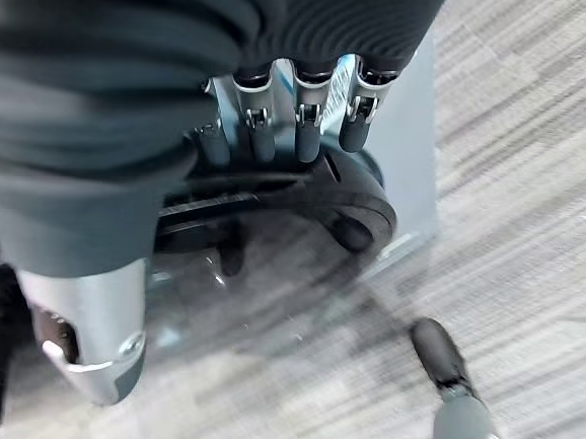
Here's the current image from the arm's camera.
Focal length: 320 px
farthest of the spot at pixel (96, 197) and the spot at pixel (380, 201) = the spot at pixel (380, 201)
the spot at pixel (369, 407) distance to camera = 589 mm
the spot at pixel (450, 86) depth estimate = 646 mm
